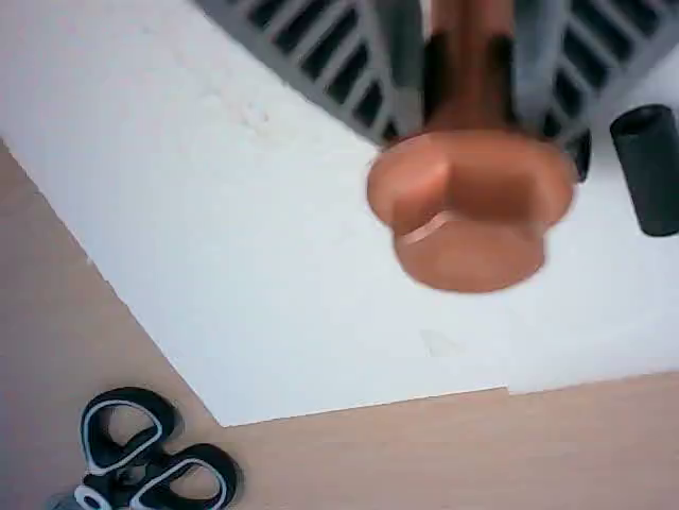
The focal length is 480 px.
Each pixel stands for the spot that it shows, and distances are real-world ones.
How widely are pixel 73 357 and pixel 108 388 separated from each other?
0.073 feet

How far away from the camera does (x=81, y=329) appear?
0.236 meters

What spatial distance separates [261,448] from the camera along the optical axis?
0.789ft

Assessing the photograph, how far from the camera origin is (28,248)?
0.236m

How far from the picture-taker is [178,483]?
0.226 m

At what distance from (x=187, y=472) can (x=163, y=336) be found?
65mm

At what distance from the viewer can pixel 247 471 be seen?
240 millimetres

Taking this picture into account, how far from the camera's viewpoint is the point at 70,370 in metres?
0.229

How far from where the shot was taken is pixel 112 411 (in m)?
0.227

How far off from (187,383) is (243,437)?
0.128ft

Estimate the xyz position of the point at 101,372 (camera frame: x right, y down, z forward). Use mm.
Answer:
(-109, 59, 233)

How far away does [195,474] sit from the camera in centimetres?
23.0

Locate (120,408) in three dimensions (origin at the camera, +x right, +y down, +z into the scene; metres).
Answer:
(-0.098, 0.075, 0.229)

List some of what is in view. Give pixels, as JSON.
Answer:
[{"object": "desk", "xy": [424, 458]}, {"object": "loose sleeve", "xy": [647, 171]}, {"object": "white sheet", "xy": [213, 213]}, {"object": "copper bolt", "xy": [467, 203]}]

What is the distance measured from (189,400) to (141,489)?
43 millimetres
